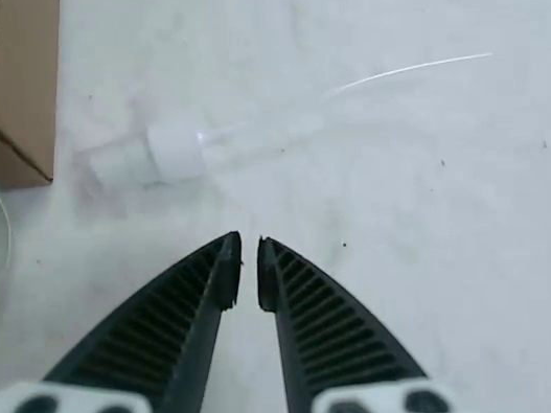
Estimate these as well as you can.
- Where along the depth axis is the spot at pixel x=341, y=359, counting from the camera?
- About 9.2 centimetres
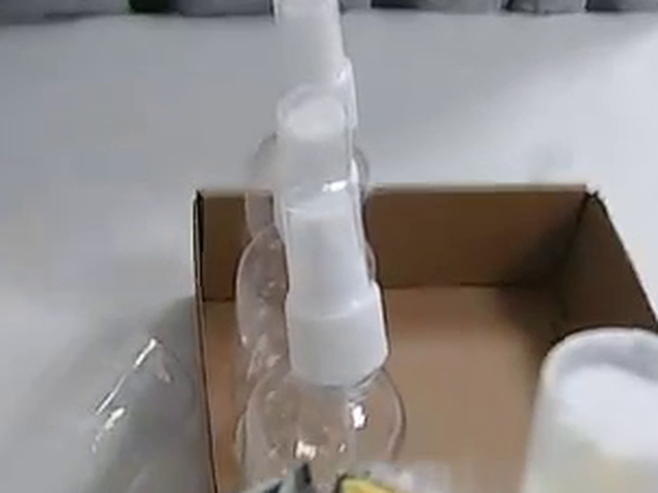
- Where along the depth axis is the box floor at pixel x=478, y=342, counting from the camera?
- About 38.1 centimetres
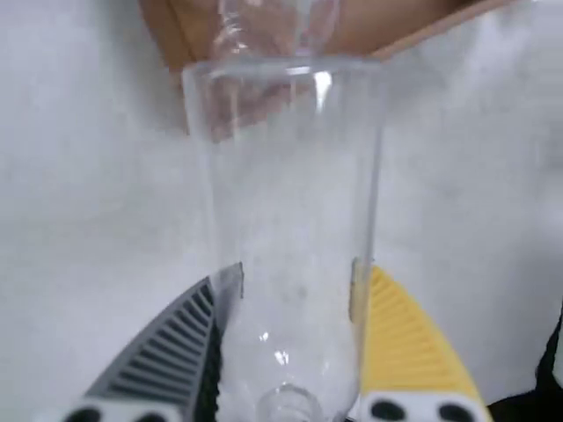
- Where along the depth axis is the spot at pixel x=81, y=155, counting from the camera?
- About 23.2 centimetres
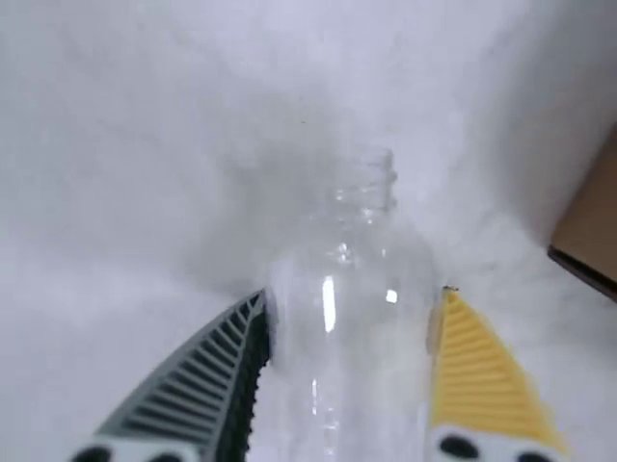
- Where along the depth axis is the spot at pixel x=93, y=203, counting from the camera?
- About 11.8 centimetres
